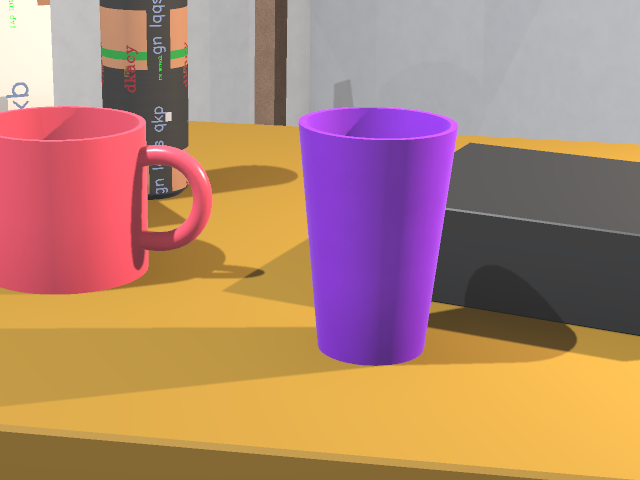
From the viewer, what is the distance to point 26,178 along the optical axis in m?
0.631

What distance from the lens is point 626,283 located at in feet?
1.983

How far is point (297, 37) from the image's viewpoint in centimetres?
440.8

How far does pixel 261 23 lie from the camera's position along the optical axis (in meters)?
3.384

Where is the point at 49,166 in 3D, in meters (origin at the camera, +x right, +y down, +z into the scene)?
(-0.129, -0.035, 0.629)

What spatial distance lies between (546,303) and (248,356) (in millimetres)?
148

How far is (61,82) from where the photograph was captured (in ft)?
12.563

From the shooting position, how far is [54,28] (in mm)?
3773

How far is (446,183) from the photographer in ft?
1.827

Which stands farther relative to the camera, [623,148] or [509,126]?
[509,126]

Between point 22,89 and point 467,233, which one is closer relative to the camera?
point 467,233

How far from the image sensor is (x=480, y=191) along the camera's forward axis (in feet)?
2.177

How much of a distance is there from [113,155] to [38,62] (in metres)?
0.095

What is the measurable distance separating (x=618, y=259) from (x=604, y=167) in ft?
0.412

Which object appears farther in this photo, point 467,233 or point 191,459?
point 467,233

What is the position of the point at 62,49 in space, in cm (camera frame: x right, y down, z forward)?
(-74.3, -55.0, 380.6)

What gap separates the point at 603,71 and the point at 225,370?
10.446 feet
